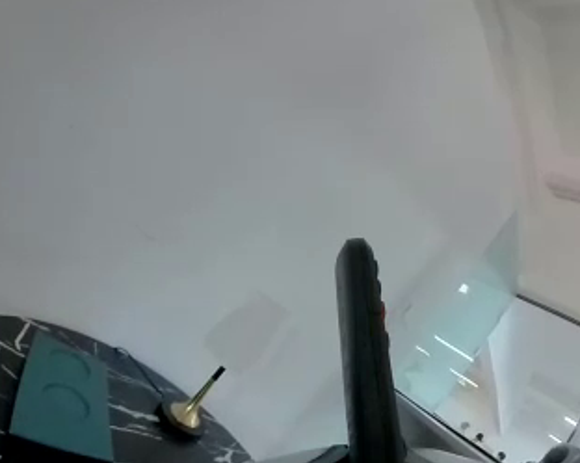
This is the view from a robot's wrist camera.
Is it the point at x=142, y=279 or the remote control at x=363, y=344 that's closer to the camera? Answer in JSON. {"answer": "remote control at x=363, y=344"}
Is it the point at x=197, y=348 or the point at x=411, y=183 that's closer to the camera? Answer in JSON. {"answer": "point at x=197, y=348"}
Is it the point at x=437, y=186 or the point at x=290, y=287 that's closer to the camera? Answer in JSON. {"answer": "point at x=290, y=287"}
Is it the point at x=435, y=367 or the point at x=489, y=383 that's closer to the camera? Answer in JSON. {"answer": "point at x=435, y=367"}
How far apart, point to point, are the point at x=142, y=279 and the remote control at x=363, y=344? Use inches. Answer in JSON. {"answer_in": 28.3}
